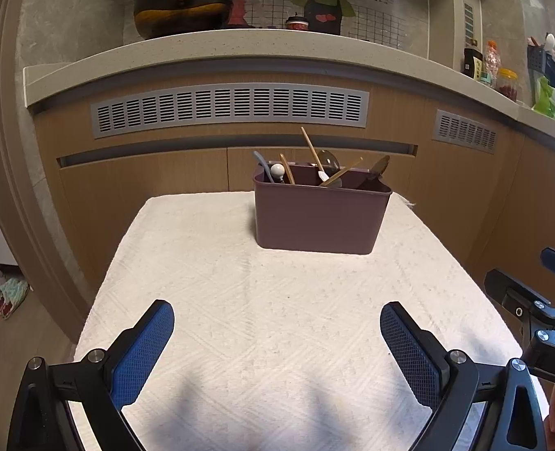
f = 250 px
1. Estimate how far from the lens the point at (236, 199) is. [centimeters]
Roughly 49.6 centimeters.
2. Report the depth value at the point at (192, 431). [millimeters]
Roughly 150 millimeters.
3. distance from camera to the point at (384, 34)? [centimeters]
It's about 79.0 centimeters away.
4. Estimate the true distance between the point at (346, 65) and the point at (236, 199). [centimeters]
35.0 centimeters or so.
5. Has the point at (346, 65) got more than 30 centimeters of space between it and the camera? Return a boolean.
true
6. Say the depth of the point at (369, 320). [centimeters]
Close to 26.0 centimeters.
